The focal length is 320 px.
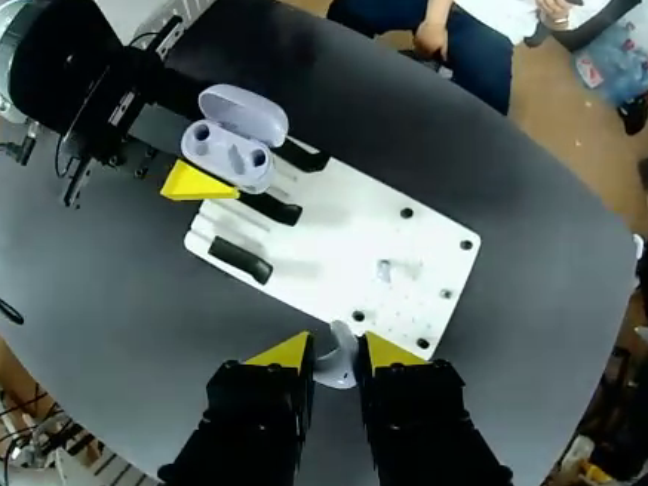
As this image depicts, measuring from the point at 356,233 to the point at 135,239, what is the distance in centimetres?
25.2

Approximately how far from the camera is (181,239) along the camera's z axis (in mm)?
321

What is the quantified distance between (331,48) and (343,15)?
460 mm

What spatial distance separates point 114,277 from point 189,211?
12.6 cm

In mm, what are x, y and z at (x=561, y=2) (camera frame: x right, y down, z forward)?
(479, -492, 354)

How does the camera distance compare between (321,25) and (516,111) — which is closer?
(321,25)

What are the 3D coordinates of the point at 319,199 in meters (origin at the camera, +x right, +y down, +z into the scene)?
(-0.005, -0.046, 0.327)

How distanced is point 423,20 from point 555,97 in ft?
3.48

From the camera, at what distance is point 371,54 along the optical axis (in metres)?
0.35

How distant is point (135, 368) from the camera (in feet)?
1.01

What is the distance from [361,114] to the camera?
345 mm

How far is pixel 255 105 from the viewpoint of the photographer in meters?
0.13

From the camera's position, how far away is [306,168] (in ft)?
1.02

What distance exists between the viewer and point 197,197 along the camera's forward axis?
6.09 inches

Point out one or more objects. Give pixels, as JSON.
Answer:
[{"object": "earbud", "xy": [344, 377]}]

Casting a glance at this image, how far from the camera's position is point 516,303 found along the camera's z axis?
0.34 meters

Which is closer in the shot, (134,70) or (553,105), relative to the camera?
(134,70)

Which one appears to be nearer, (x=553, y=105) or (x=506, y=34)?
(x=506, y=34)
